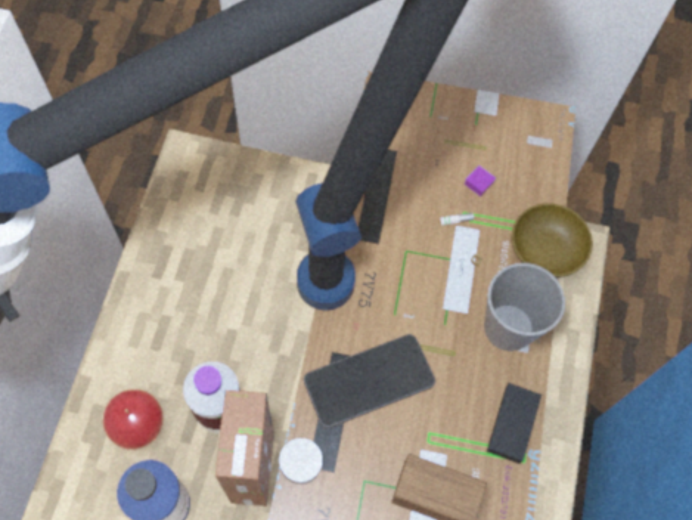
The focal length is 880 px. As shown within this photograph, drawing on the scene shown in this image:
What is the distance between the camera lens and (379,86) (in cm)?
72.5

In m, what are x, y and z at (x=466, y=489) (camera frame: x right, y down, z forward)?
(0.132, 0.251, 0.970)

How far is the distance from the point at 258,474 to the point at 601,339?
1.364 metres

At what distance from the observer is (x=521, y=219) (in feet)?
3.725

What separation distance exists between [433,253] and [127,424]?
43.6 cm

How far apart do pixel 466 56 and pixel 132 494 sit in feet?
2.673

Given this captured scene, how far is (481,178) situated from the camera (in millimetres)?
1168

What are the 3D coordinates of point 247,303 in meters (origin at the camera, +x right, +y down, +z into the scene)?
(-0.124, 0.055, 1.103)

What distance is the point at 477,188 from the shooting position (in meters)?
1.163

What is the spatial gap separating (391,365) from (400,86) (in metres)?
0.444

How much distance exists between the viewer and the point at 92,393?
1.050 meters

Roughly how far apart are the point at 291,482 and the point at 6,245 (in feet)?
1.526

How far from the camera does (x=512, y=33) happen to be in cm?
126.2

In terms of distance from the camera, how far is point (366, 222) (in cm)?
115.3

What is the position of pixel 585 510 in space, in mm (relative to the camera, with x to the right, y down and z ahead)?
(500, 524, 1869)

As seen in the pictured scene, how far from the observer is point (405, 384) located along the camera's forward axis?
41.68 inches

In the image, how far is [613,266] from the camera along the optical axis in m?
2.110
